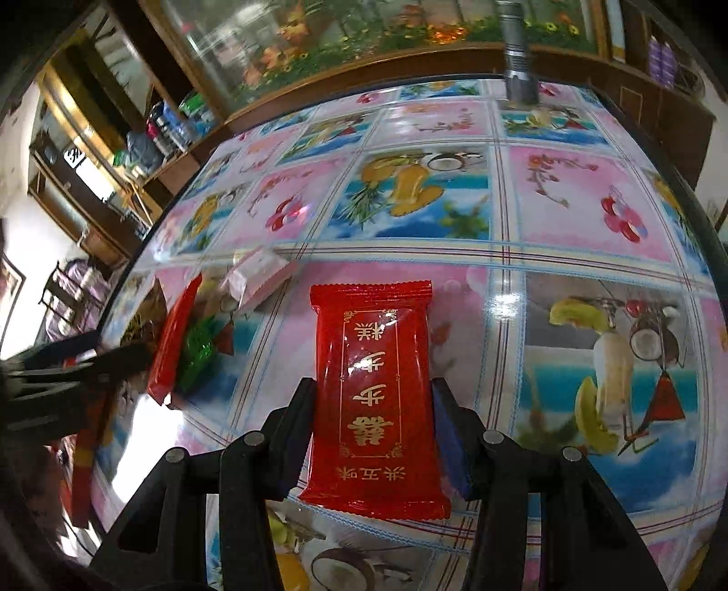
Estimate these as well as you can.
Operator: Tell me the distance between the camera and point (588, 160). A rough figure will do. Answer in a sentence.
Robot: Looking through the camera, point (588, 160) is about 0.17 m away.
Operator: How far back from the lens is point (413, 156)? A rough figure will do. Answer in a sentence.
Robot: The estimated depth of point (413, 156) from the camera is 0.23 m.
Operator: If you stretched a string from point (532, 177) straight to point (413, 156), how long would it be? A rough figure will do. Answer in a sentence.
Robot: Going straight from point (532, 177) to point (413, 156) covers 0.11 m.
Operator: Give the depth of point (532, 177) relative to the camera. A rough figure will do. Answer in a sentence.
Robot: The estimated depth of point (532, 177) from the camera is 0.18 m.
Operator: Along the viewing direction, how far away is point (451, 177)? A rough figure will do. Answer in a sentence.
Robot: The distance from the camera to point (451, 177) comes out to 0.20 m.
